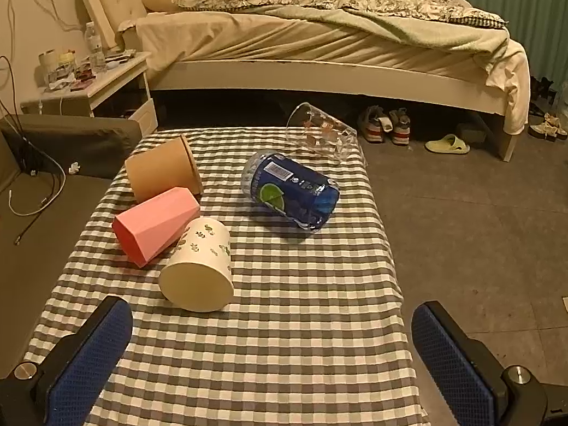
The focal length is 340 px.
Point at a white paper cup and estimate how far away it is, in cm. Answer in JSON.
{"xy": [196, 276], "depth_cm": 29.8}
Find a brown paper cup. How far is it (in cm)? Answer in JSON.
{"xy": [163, 168], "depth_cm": 40.7}
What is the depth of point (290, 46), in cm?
133.0
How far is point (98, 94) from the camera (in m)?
1.054
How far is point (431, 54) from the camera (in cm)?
122.5
